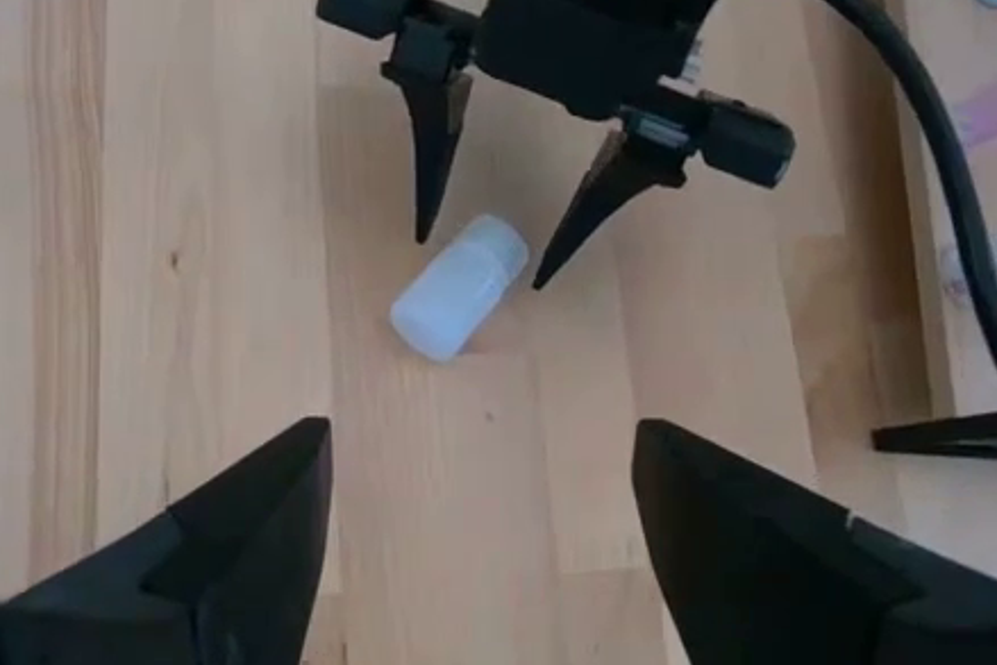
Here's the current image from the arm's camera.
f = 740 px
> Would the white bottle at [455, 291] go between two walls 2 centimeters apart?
No
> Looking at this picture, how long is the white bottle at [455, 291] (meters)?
About 0.069 meters.
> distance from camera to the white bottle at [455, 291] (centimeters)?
31.2 centimeters from the camera.
